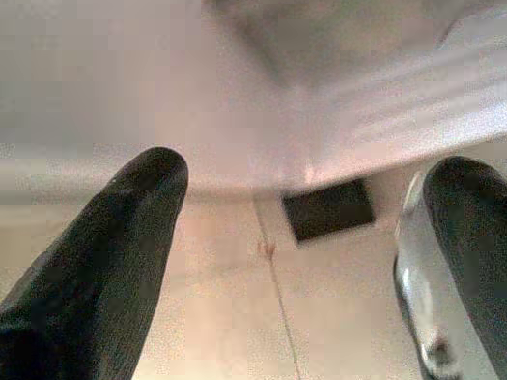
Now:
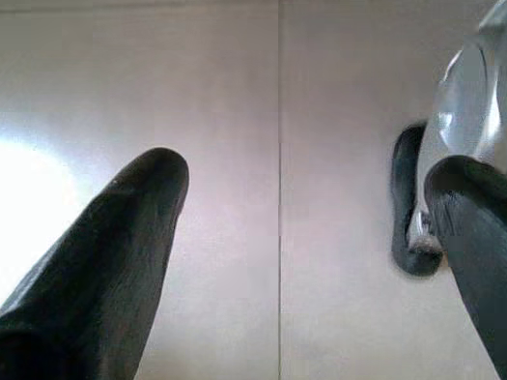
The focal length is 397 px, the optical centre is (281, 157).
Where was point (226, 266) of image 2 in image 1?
out of view
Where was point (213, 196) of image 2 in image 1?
out of view
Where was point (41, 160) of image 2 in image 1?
out of view
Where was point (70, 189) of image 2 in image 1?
out of view
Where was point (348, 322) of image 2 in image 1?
out of view
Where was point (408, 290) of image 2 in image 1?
out of view
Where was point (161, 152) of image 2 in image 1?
on the gripper
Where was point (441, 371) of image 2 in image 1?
out of view
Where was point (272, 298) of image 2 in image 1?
out of view
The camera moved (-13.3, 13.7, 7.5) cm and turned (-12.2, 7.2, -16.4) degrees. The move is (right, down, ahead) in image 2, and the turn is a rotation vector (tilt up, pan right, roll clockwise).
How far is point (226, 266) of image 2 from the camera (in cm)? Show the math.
In image 1: out of view, so can't triangulate
Depth by eye ≈ 57.4 cm
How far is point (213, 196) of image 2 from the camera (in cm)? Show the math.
In image 1: out of view, so can't triangulate
Depth by eye ≈ 56.4 cm
